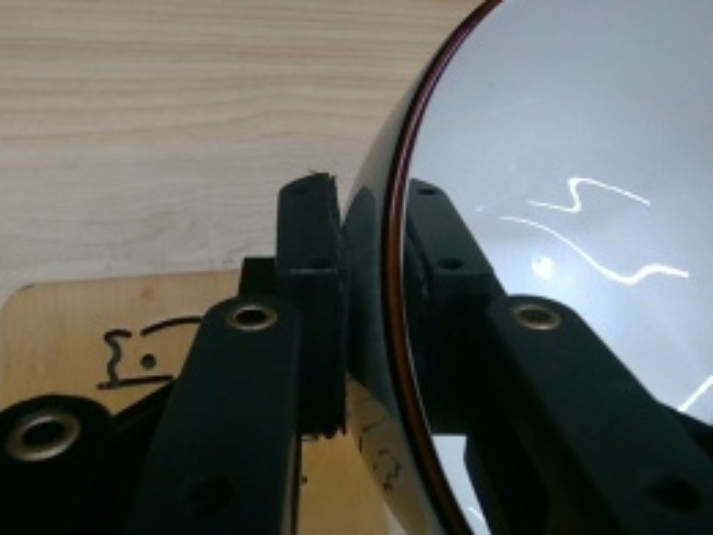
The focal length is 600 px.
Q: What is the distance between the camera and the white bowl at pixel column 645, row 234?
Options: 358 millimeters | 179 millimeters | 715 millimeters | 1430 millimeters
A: 179 millimeters
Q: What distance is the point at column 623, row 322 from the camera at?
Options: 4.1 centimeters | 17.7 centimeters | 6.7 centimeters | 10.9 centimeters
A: 17.7 centimeters
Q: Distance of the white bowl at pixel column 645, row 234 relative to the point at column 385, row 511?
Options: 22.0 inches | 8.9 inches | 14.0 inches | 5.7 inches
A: 5.7 inches
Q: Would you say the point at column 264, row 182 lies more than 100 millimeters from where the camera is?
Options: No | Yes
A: Yes
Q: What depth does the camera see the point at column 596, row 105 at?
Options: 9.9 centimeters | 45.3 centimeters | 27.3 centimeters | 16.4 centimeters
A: 16.4 centimeters
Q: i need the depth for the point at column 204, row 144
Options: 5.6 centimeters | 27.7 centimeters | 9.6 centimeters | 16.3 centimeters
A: 27.7 centimeters
